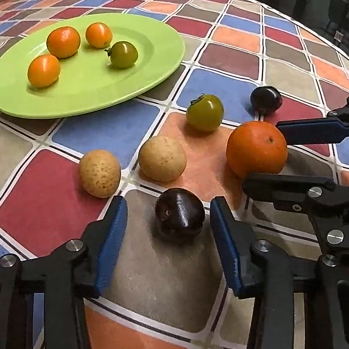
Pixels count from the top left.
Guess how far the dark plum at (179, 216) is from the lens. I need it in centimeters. 11.2 centimeters
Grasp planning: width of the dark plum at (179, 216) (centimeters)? 2.6 centimeters
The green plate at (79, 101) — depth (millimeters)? 168 millimeters
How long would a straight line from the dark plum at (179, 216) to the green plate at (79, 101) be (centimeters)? 11.5 centimeters
